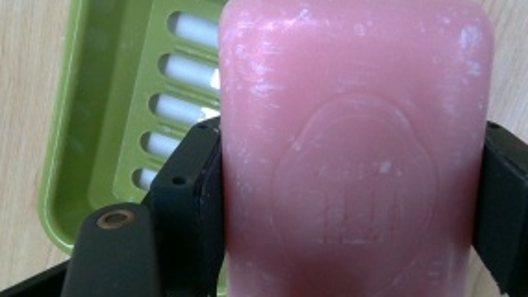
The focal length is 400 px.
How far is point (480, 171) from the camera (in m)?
0.080
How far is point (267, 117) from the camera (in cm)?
7.3
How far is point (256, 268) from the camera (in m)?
0.082
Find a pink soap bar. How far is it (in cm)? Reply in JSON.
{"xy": [354, 71], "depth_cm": 7.0}
